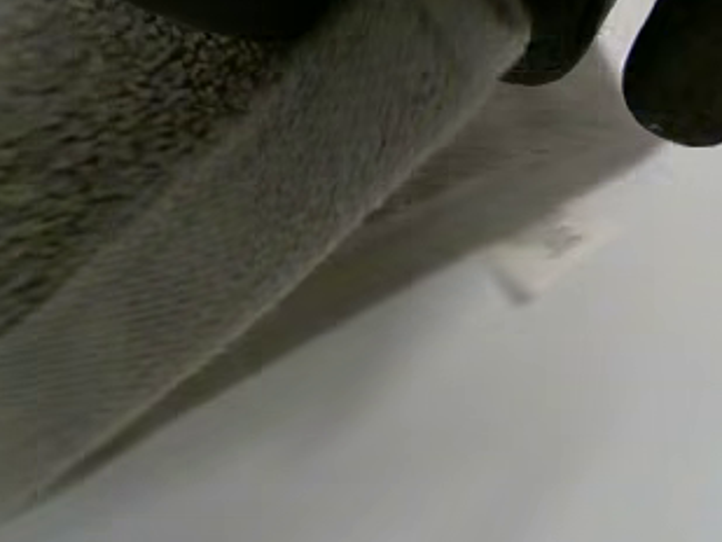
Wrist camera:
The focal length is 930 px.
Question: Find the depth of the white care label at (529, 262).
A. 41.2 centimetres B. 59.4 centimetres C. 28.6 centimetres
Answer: C.

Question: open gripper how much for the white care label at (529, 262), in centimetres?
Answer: 1.8 centimetres

